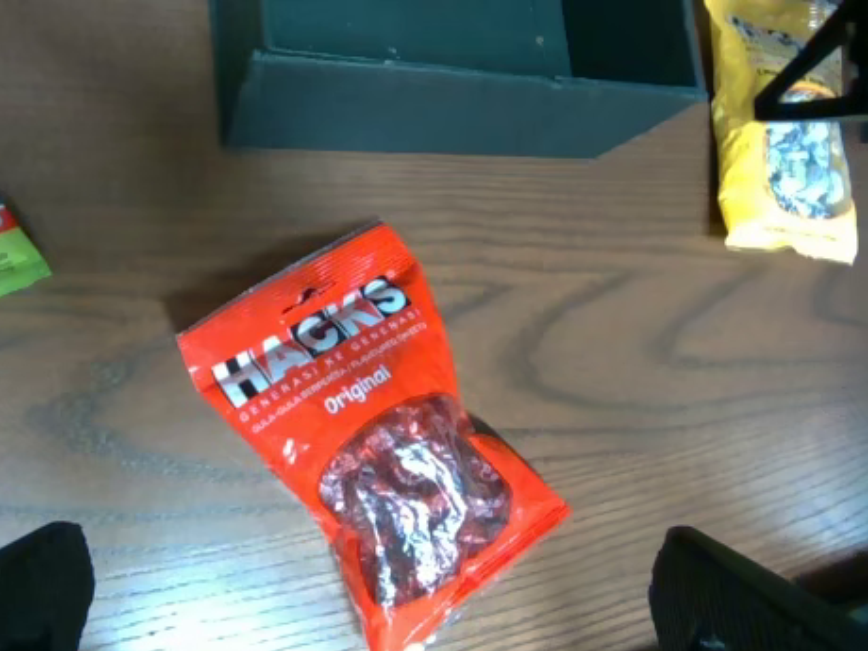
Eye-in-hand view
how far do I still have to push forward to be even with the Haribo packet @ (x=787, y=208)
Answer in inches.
11.2
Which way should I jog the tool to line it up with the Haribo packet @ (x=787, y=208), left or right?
right
